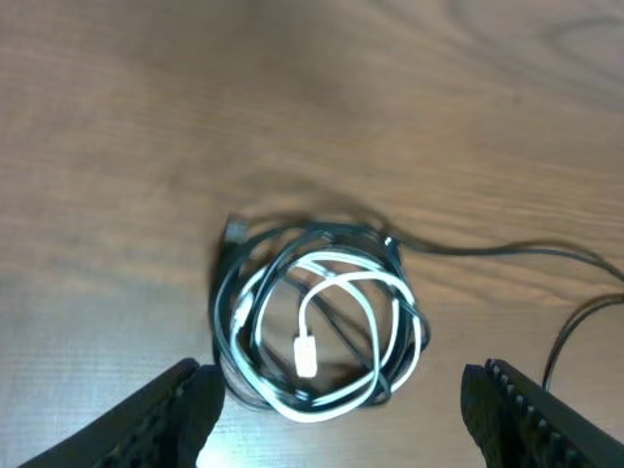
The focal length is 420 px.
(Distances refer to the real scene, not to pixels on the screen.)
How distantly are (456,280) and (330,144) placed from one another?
0.491 ft

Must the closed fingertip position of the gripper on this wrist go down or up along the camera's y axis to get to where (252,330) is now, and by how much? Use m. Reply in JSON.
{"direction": "down", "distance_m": 0.030}

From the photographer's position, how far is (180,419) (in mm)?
84

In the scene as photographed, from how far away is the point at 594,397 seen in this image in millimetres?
382

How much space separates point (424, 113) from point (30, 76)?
0.263 m

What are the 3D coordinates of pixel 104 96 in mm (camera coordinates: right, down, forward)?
(-126, -84, 266)

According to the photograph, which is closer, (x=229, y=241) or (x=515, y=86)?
(x=229, y=241)

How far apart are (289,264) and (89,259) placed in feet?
0.397

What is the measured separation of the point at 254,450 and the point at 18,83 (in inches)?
10.59

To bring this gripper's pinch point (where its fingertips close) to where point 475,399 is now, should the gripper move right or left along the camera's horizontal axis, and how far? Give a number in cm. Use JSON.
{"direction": "right", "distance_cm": 3.2}

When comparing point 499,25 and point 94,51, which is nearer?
point 94,51

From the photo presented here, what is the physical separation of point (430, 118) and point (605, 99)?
204 mm

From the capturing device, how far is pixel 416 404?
0.326 m

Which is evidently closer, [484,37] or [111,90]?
[111,90]

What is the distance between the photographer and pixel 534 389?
0.242ft

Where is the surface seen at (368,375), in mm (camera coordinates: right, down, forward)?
(41, 101, 299)

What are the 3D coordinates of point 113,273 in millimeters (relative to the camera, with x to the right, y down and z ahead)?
(-120, 24, 267)

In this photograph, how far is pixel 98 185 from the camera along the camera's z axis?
0.869ft

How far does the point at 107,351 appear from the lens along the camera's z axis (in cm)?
26.5

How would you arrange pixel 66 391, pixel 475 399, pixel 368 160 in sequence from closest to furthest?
pixel 475 399
pixel 66 391
pixel 368 160

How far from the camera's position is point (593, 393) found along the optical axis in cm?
38.1

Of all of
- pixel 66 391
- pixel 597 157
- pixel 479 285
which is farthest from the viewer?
pixel 597 157

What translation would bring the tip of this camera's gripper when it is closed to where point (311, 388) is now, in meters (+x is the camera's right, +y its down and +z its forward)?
(-0.007, 0.076, 0.207)

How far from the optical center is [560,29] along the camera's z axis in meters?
0.374

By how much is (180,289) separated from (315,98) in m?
0.161

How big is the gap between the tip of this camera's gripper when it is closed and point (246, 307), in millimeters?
191

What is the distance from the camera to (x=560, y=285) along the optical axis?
1.214ft
